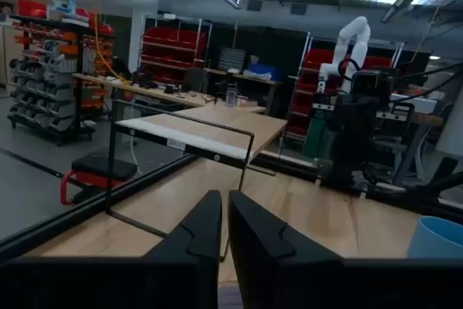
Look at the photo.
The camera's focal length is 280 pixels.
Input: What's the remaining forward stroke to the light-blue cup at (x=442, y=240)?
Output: Roughly 17 cm ahead of the tips.
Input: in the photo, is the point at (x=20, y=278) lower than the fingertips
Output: Yes.
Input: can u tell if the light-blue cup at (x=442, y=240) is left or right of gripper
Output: Pretty sure it's right.
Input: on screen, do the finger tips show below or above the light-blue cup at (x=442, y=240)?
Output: In the 2D image, the finger tips are above the light-blue cup at (x=442, y=240).
